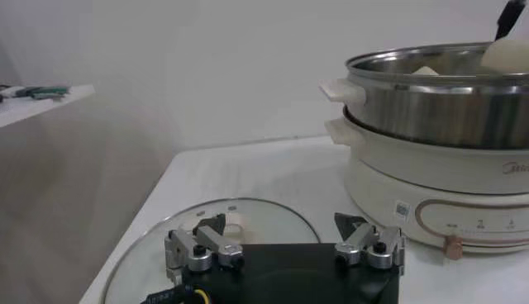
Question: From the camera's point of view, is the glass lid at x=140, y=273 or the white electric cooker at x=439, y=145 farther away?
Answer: The glass lid

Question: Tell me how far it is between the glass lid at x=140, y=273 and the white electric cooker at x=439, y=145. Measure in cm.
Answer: 38.9 cm

